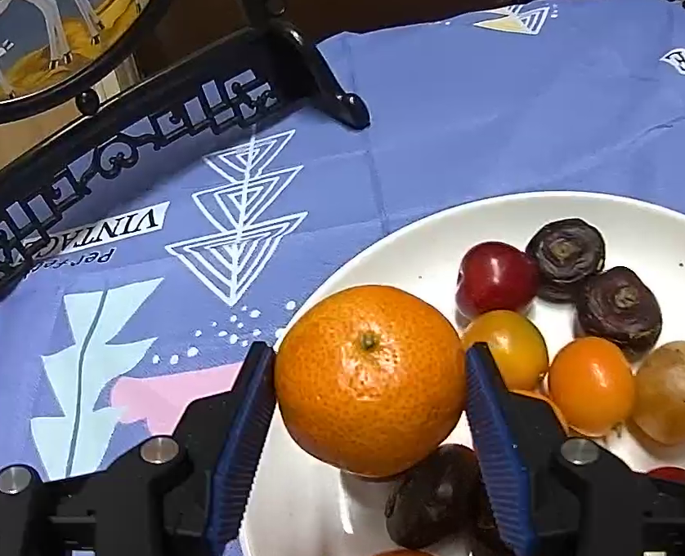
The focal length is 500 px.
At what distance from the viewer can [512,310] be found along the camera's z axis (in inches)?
8.32

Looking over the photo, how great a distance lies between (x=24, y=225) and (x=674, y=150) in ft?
1.633

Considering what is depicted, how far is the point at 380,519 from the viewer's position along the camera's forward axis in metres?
0.184

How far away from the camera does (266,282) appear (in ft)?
0.993

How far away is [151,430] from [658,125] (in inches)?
15.18

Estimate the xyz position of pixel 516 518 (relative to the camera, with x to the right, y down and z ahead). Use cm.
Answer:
(2.7, 4.0, 7.1)

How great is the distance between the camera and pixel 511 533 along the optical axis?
0.072 meters

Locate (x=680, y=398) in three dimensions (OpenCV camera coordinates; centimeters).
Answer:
(12.6, 4.9, 15.5)

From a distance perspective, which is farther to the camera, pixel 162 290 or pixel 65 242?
pixel 65 242

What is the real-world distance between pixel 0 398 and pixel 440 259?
0.309 metres

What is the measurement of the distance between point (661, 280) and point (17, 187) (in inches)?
17.29

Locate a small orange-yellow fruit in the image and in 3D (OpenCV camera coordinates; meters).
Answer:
(592, 385), at (0.092, 0.042, 0.169)

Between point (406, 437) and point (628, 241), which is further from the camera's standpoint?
point (628, 241)

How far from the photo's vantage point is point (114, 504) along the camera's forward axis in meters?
0.066

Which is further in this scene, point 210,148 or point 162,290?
point 210,148

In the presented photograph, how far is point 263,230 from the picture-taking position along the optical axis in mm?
339

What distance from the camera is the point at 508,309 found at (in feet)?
0.691

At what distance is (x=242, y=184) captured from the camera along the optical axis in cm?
38.6
